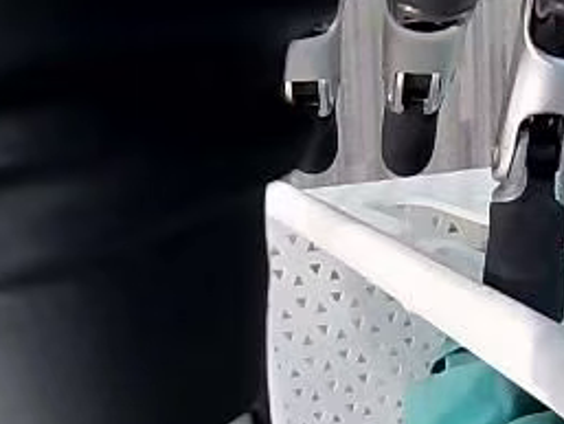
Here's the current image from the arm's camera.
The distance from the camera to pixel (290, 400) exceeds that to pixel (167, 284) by 24 cm.
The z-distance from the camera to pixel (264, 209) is 6 cm.
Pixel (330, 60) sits 16 cm from the camera.
